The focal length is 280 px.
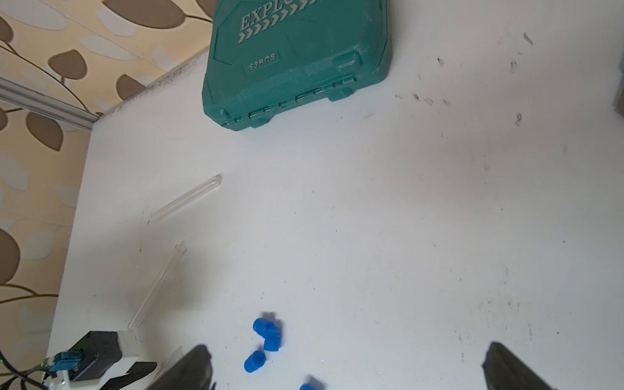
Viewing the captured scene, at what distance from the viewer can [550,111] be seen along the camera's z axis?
0.655ft

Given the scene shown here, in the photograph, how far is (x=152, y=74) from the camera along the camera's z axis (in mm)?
618

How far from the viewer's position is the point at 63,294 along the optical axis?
0.630 metres

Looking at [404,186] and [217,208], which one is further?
[217,208]

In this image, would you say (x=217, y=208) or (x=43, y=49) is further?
(x=43, y=49)

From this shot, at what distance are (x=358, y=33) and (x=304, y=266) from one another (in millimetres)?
223

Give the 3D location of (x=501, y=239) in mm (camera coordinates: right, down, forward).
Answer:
(149, 33, 200)

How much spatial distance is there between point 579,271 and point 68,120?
963 mm

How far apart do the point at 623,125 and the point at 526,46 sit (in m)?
0.094

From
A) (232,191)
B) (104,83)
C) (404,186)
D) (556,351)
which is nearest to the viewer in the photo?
(556,351)

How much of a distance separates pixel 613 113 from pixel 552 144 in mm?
40

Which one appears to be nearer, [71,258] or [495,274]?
[495,274]

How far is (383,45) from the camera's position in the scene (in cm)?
27.2

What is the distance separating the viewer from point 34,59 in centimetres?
60.0

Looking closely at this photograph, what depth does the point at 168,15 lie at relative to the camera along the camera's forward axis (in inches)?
19.41

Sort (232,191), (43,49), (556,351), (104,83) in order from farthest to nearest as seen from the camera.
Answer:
(104,83)
(43,49)
(232,191)
(556,351)

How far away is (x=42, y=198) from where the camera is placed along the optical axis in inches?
26.65

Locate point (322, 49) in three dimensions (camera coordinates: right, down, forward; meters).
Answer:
(0.012, -0.134, 0.279)

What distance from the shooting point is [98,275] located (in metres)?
0.563

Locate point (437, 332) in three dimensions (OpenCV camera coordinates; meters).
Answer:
(0.102, 0.105, 0.211)

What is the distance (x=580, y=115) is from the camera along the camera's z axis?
7.38 inches

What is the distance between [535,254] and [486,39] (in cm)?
18.3

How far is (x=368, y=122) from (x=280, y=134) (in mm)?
124
